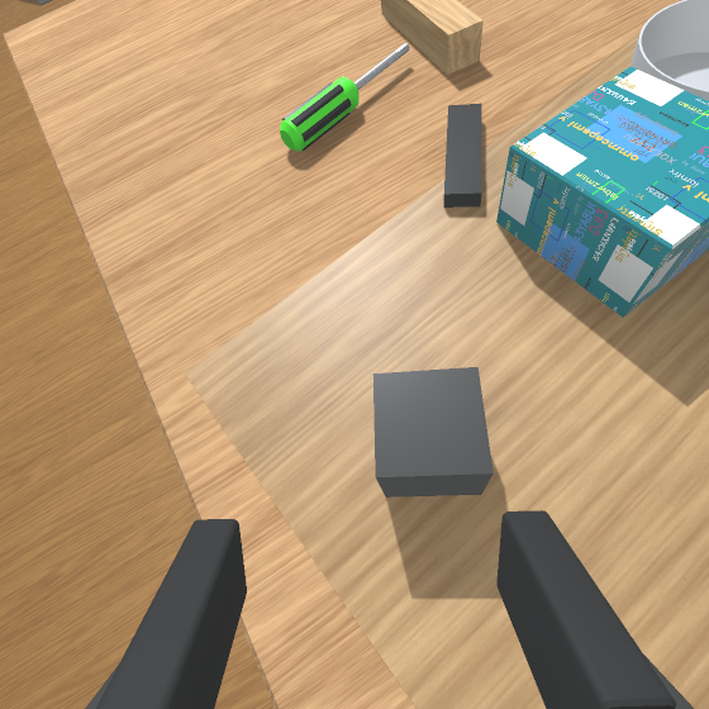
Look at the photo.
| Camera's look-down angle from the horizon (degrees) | 61 |
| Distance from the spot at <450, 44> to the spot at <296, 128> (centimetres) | 10.0 |
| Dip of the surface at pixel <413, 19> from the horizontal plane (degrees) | 90 |
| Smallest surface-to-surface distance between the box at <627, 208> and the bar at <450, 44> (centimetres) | 10.0 |
